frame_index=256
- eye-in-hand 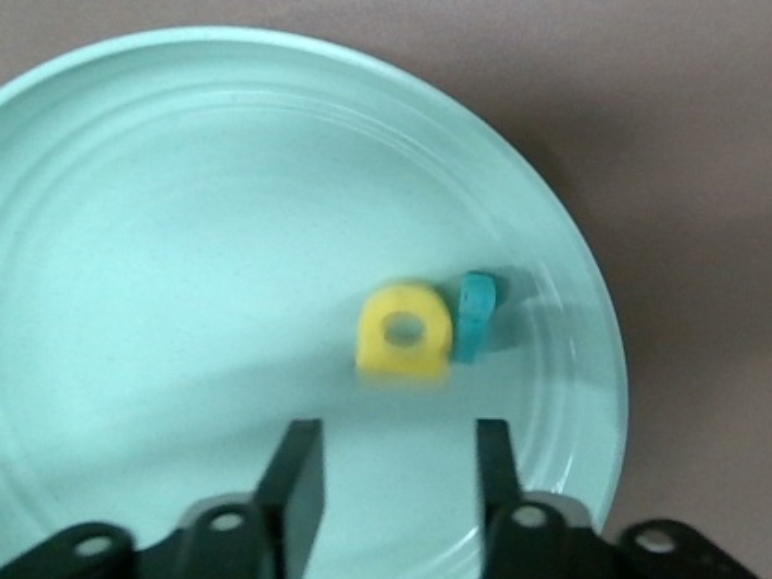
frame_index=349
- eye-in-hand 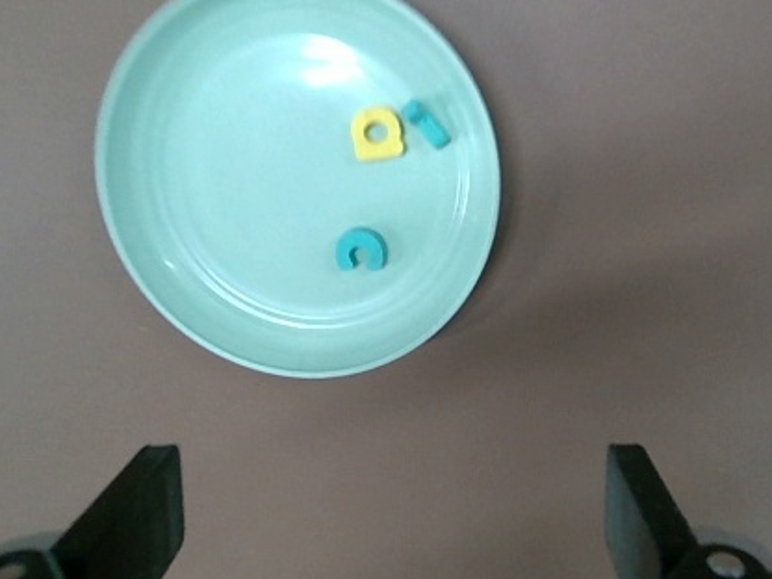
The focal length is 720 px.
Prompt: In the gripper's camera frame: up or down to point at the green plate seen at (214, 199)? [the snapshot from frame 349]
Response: up

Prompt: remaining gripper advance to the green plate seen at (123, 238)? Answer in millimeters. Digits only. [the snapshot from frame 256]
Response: 32

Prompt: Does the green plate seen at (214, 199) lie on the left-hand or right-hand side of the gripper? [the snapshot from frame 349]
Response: left

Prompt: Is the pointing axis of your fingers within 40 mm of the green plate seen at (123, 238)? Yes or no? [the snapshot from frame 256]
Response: No.

